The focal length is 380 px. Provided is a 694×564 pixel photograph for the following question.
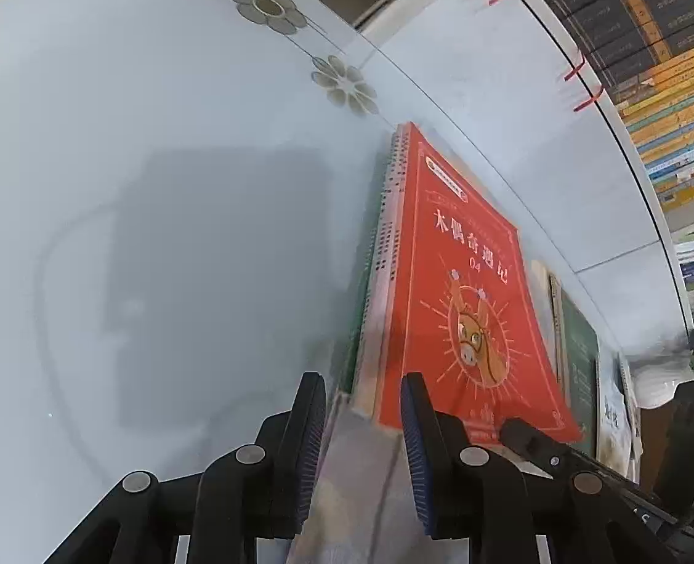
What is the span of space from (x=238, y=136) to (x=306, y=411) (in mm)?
182

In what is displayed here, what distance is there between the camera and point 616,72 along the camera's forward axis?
310mm

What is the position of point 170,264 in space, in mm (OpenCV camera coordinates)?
(-82, -8, 164)

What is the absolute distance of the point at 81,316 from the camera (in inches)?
5.10

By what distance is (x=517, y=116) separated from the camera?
15.52 inches

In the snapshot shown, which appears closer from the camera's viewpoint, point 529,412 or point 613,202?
point 529,412

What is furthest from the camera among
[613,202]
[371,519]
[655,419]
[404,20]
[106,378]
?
[655,419]

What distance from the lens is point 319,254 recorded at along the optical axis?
223 millimetres

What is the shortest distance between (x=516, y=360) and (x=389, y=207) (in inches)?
5.55

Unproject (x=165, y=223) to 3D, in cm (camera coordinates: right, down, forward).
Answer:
(-8.9, -2.9, 16.9)

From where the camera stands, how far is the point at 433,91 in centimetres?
40.5

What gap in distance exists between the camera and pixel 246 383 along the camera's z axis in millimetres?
166

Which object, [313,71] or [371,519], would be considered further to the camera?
[313,71]

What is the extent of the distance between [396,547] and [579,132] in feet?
1.54

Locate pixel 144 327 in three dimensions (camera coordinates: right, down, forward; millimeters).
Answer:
(-87, 19, 146)

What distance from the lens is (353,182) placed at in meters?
0.27

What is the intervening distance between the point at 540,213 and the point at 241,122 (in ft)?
1.47

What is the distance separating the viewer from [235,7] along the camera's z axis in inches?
10.11

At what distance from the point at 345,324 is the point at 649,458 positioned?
3.036 ft

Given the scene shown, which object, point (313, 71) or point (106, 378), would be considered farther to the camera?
point (313, 71)

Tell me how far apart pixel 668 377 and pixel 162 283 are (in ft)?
3.04

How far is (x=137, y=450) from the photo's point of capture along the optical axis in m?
0.13

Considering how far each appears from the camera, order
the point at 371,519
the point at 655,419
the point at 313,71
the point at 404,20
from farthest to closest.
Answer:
the point at 655,419 > the point at 404,20 > the point at 313,71 > the point at 371,519
